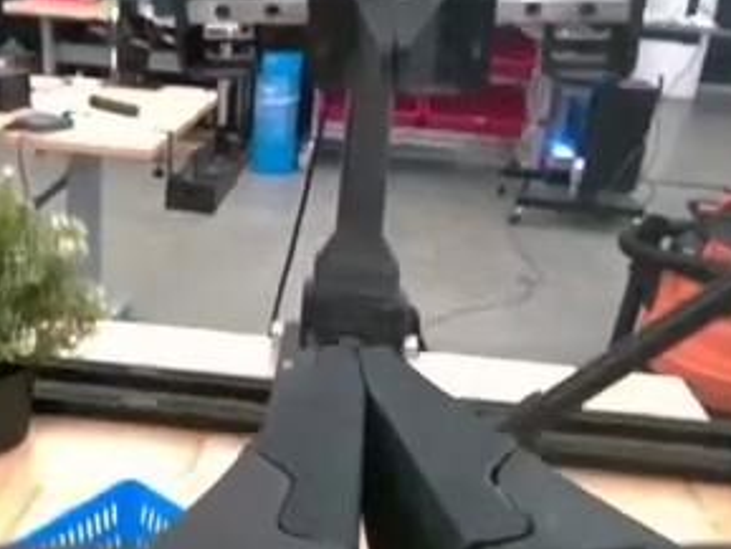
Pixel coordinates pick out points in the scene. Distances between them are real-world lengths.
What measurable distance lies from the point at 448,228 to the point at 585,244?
63.7 cm

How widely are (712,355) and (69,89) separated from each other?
6.330ft

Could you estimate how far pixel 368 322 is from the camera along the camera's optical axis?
0.667m

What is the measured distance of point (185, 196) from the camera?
2.068 m

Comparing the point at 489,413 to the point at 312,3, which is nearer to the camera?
the point at 312,3

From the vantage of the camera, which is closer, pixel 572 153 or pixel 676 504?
pixel 676 504

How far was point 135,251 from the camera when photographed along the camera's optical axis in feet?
10.561

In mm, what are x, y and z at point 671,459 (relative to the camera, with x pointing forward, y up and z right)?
(739, -159, 261)

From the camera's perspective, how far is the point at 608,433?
0.766m

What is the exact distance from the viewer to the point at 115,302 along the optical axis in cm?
278.3

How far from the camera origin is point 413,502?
0.250ft

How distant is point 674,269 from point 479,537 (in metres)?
2.543

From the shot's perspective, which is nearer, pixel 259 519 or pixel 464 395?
pixel 259 519

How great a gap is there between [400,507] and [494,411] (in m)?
0.701

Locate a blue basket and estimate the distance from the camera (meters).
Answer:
(102, 522), 0.534 meters

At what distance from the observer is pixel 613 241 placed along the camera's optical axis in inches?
158.46

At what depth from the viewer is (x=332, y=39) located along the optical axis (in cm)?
30.4

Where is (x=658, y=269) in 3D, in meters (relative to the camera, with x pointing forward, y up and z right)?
(2.538, 0.018, 0.867)
